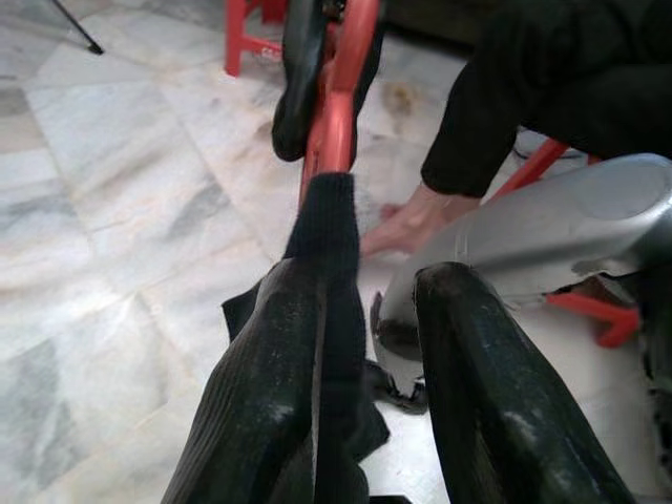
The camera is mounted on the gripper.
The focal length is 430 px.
Question: From where the camera sits, does the black cloth near (328,231) lie nearer than point (243,373)?
Answer: no

Question: Check if point (37,357) is closer to camera than point (64,211).
Answer: yes

Question: What's the depth of point (464,84) in this frame?
Answer: 667 millimetres

Question: Say which is more distant from the camera: point (122,182) or point (80,300).
Answer: point (122,182)

Question: distance from camera to point (183,284)?
Answer: 905 millimetres

Question: So how far is the black cloth near (328,231) from point (464,84)?
Answer: 654 millimetres

